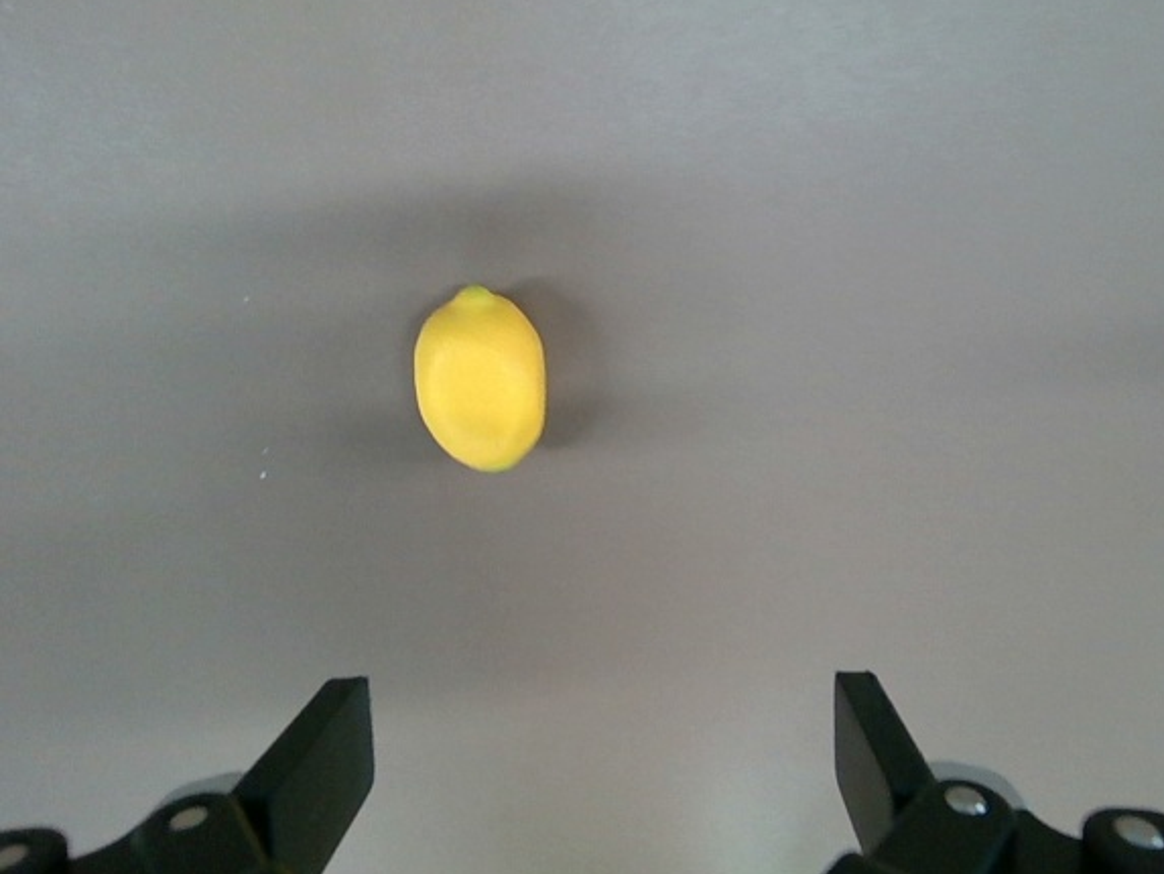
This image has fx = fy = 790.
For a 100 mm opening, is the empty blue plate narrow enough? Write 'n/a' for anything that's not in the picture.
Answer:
n/a
what length is the lemon
A rough figure will do. Write 'n/a' for anything that's not in the picture.
Answer:
91 mm
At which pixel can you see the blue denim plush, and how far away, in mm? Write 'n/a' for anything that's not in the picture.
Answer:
n/a
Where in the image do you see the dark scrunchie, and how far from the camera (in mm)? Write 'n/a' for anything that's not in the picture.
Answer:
n/a
